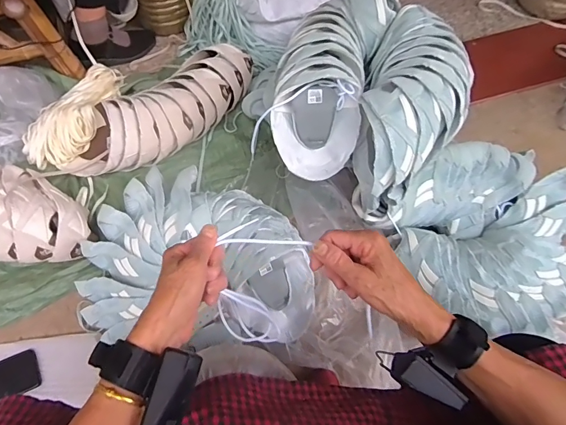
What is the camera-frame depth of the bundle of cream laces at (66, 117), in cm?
92.5
